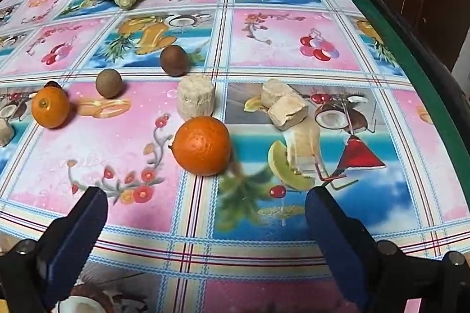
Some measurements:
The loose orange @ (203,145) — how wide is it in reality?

3.3 cm

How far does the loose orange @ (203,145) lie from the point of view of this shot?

14.4 cm

